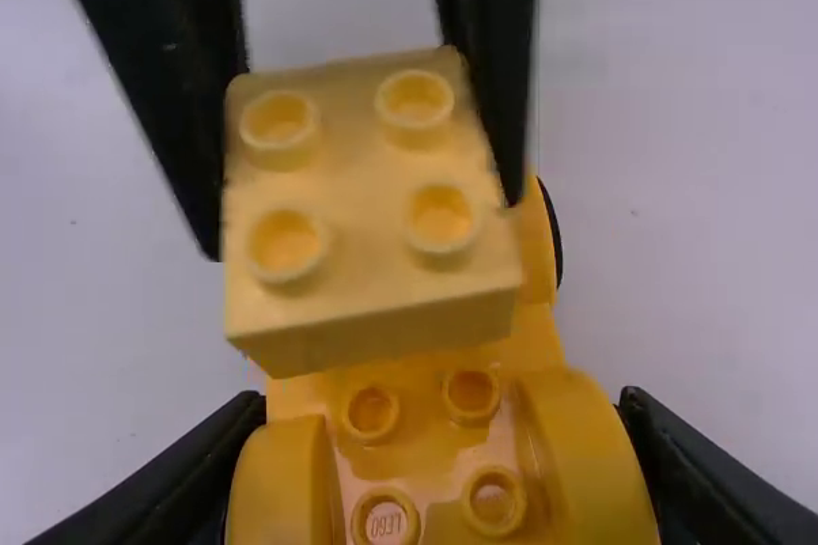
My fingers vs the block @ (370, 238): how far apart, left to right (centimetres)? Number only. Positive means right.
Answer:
-0.8
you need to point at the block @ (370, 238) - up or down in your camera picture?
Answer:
up
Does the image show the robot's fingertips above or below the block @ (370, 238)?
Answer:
below
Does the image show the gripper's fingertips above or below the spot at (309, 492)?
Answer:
above
